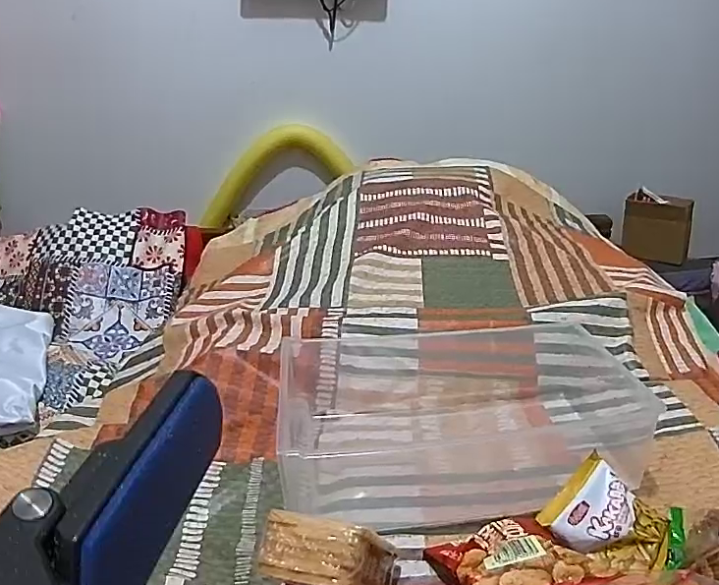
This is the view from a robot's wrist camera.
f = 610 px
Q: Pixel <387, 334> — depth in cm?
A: 61.0 centimeters.
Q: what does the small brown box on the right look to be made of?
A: It looks like cardboard.
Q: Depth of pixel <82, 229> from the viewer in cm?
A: 112.5 centimeters.
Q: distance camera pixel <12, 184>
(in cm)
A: 173.3 centimeters.
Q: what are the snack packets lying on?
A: They're on a bed covered with a patchwork bedspread.
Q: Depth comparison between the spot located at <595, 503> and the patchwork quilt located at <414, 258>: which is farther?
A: The patchwork quilt.
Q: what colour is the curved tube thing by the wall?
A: It's yellow.
